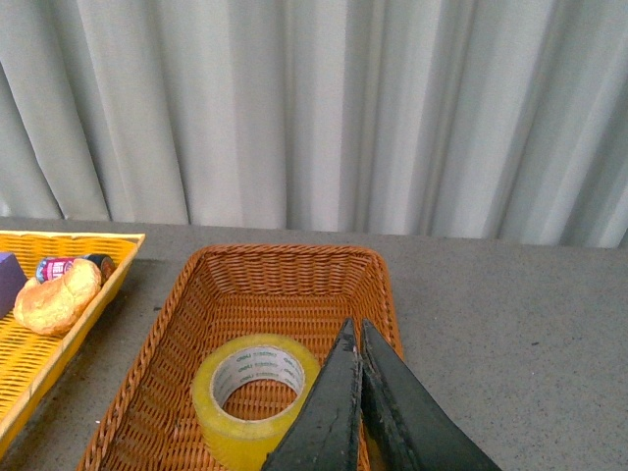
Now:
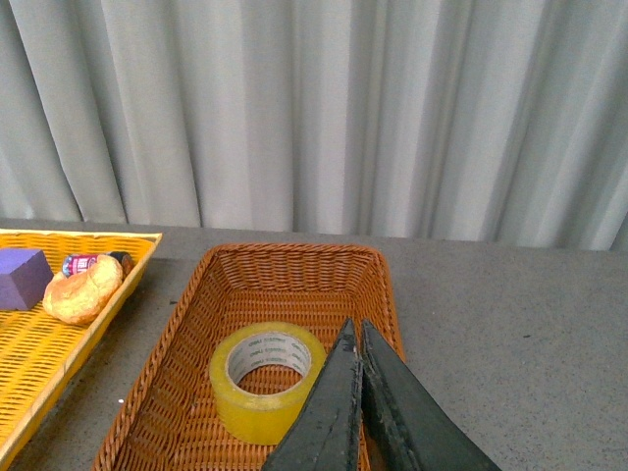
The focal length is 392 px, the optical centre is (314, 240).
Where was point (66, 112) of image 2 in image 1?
[39, 103]
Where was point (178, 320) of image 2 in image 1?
[159, 332]
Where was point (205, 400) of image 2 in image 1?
[190, 421]
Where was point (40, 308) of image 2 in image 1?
[12, 317]
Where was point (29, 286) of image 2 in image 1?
[2, 291]
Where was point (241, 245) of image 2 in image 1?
[230, 247]
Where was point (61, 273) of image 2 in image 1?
[34, 278]
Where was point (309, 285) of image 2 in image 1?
[303, 288]
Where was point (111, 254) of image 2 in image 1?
[89, 257]
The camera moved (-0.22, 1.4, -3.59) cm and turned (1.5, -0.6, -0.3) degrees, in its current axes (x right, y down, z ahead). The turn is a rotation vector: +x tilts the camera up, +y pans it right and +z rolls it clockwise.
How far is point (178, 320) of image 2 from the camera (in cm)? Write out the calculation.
Match in image 1: (159, 332)
Lens distortion: small
With the camera's turn undone = (159, 332) rotated by (-1.5, 0.6, 0.3) degrees = (162, 342)
Parallax in y = 342 - 320 = 22 px
Pixels from centre = 342 - 240 = 102 px
Depth = (focal length * move down - pixels from centre * move ahead) / parallax = (392 * 1.4 - 102 * (-3.59)) / 22 = (548.8 - (-366.18)) / 22 = 914.98 / 22 = 41.6 cm
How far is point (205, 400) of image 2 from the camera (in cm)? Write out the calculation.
Match in image 1: (190, 421)
Lens distortion: small
With the camera's turn undone = (190, 421) rotated by (-1.5, 0.6, 0.3) degrees = (192, 432)
Parallax in y = 432 - 400 = 32 px
Pixels from centre = 432 - 240 = 192 px
Depth = (focal length * move down - pixels from centre * move ahead) / parallax = (392 * 1.4 - 192 * (-3.59)) / 32 = (548.8 - (-689.28)) / 32 = 1238.08 / 32 = 38.7 cm
